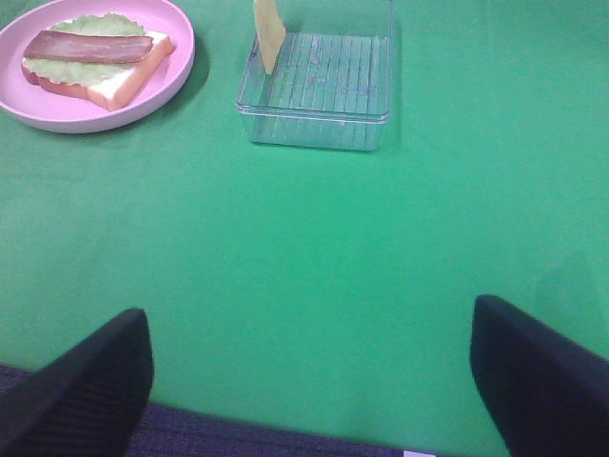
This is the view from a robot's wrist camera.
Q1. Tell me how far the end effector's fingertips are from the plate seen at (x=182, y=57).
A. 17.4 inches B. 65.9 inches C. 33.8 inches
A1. A

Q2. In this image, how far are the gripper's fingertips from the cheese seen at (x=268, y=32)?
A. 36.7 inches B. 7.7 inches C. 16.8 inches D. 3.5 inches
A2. C

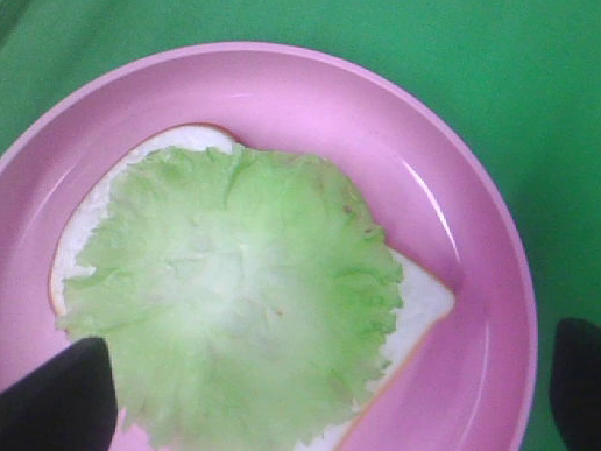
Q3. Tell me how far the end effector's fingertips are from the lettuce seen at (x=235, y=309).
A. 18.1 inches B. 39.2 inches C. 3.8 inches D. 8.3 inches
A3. C

